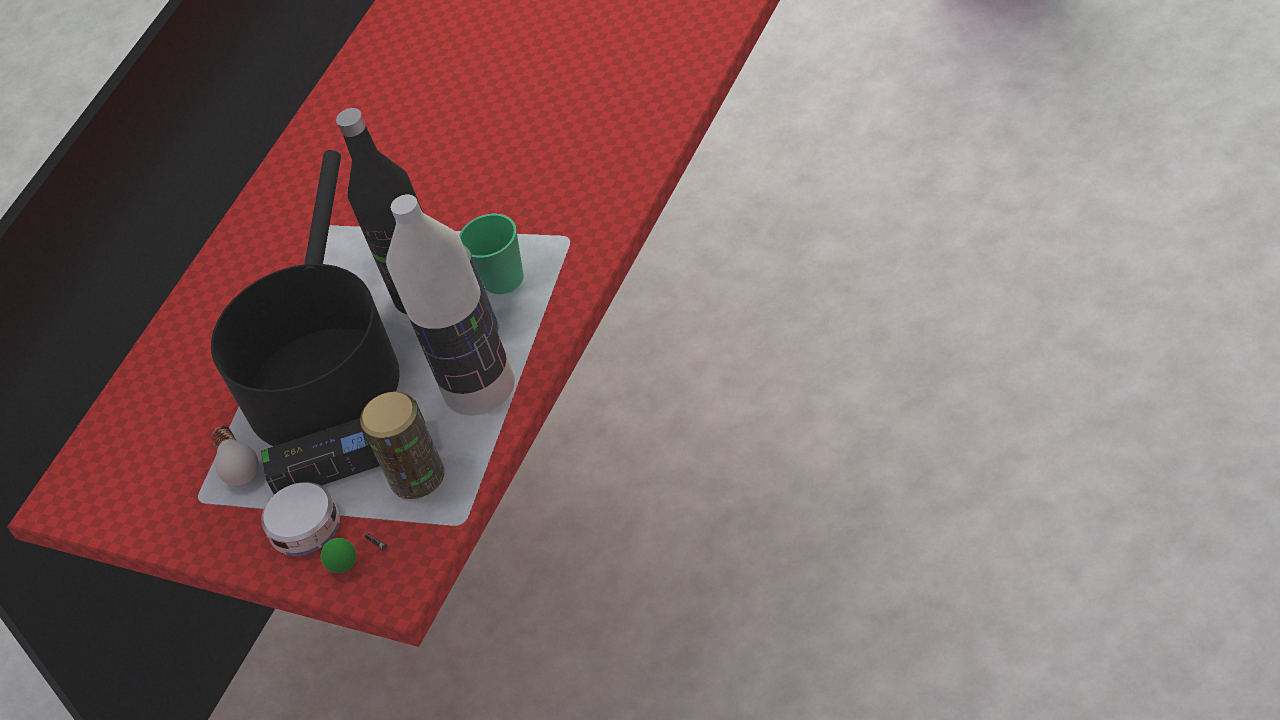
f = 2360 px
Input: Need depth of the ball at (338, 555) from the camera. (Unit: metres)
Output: 2.63m.
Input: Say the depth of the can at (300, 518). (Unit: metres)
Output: 2.67m.
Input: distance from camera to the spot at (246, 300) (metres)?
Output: 2.83m.
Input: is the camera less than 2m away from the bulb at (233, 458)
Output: No.
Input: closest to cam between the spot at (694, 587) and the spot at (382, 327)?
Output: The spot at (382, 327).
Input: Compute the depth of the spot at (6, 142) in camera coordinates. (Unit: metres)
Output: 4.46m.
